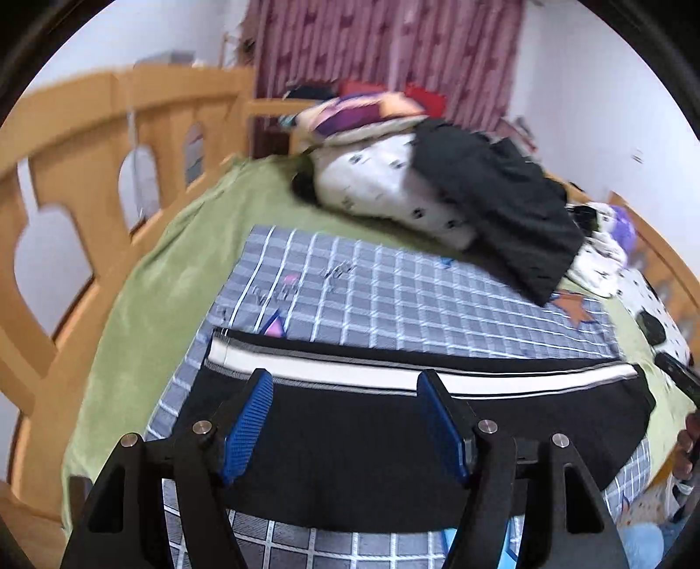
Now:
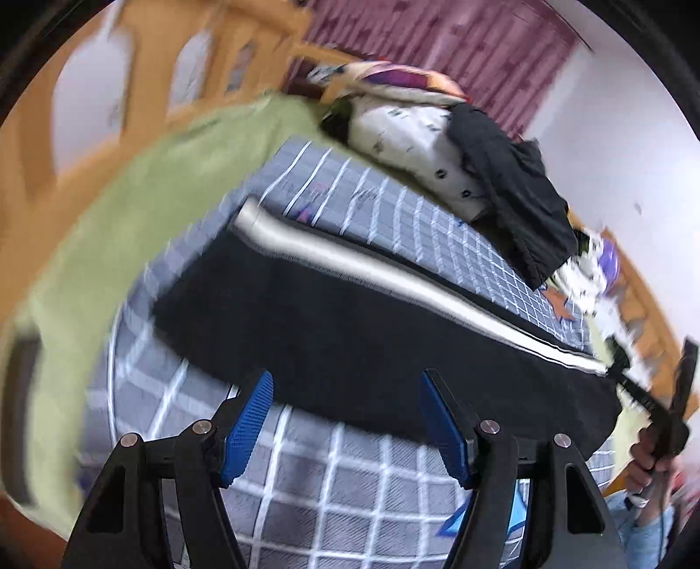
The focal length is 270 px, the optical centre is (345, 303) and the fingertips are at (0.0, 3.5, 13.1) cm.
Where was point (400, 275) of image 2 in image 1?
[373, 371]
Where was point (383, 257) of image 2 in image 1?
[354, 356]
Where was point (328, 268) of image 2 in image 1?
[302, 380]
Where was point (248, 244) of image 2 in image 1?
[226, 372]
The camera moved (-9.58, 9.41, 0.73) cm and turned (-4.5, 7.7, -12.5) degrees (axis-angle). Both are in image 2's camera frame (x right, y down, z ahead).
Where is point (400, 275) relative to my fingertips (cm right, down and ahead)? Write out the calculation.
Match in image 1: (373, 371)
Lens distortion: small
Without the rotation = (373, 371) rotated by (4.5, -7.7, 12.5) degrees = (324, 349)
Shift in x = 324 − 400 = -76 px
Pixels from centre = 324 − 345 = -21 px
Depth = (focal length × move right − pixels from centre × move ahead) ÷ shift = (270 × (-9.58) − (-21) × 0.73) ÷ (-76) = (-2586.6 − (-15.33)) ÷ (-76) = -2571.27 ÷ (-76) = 33.8 cm
Right of the camera = (x − centre x) × depth ÷ focal length = (400 − 345) × 33.8 ÷ 270 = 6.9 cm
Down from the camera = (y − centre y) × depth ÷ focal length = (275 − 303) × 33.8 ÷ 270 = -3.5 cm
From the fingertips = (right, down, depth) − fingertips = (6.9, -3.5, 33.8) − (0.0, 3.5, 13.1) = (6.9, -7.0, 20.7) cm
Would the fingertips close on that exact spot? no
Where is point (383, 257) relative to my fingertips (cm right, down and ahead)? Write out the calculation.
Match in image 1: (354, 356)
Lens distortion: small
Without the rotation = (354, 356) rotated by (4.5, -7.7, 12.5) degrees = (309, 331)
Shift in x = 309 − 383 = -74 px
Pixels from centre = 309 − 345 = -36 px
Depth = (focal length × move right − pixels from centre × move ahead) ÷ shift = (270 × (-9.58) − (-36) × 0.73) ÷ (-74) = (-2586.6 − (-26.28)) ÷ (-74) = -2560.32 ÷ (-74) = 34.6 cm
Right of the camera ≈ 5.0 cm
Down from the camera ≈ -6.0 cm
From the fingertips = (right, down, depth) − fingertips = (5.0, -6.0, 34.6) − (0.0, 3.5, 13.1) = (5.0, -9.5, 21.5) cm
Would the fingertips close on that exact spot? no
